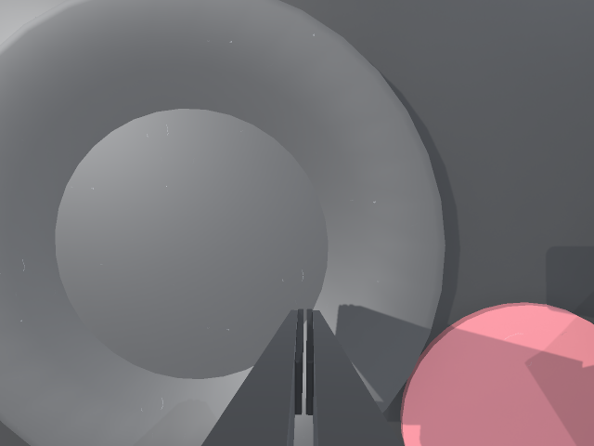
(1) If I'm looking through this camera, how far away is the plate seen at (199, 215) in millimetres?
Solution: 184mm
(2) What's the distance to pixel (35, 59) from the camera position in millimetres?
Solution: 165mm
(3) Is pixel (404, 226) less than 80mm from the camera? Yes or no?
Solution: no
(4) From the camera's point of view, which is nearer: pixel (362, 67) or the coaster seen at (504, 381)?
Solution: pixel (362, 67)
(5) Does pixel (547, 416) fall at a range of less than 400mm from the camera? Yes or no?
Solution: yes
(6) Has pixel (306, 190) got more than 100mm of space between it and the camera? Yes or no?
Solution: yes
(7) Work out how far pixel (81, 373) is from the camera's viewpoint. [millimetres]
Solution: 188mm
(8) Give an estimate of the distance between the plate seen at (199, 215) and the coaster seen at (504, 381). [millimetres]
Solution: 148mm
